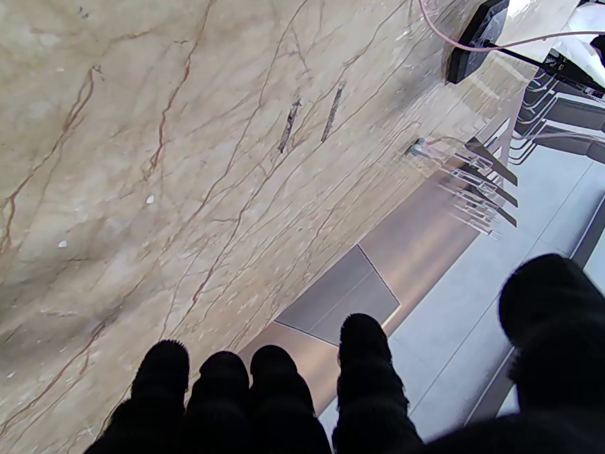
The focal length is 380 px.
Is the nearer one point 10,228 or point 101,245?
point 10,228

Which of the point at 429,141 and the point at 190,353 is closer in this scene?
the point at 190,353

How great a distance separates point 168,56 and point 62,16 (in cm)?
4.8

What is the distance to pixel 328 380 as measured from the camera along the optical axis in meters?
0.546

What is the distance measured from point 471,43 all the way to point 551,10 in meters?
0.367

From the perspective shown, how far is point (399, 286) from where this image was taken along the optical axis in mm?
654

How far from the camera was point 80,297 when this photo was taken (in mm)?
212

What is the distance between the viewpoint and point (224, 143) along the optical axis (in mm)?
230

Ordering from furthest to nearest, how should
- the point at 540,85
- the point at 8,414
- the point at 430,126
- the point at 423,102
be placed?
the point at 540,85, the point at 430,126, the point at 423,102, the point at 8,414

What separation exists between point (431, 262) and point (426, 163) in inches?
6.99

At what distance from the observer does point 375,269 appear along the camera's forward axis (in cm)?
66.5

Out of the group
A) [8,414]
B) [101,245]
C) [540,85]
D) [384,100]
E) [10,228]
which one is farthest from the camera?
[540,85]

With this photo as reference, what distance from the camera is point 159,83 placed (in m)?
0.171

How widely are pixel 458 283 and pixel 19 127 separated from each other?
0.676 meters

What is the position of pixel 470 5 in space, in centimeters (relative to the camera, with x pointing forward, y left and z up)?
(38.8, -16.4, 21.9)

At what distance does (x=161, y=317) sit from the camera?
0.977 ft

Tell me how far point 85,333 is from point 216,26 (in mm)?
202

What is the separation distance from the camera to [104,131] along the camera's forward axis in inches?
6.39

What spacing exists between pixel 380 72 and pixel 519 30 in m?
0.379

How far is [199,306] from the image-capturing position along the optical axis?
338 mm

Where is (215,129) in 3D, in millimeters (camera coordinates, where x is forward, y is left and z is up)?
(217, 51, 57)

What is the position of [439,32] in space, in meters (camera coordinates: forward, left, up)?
(0.372, -0.129, 0.185)

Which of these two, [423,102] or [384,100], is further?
[423,102]
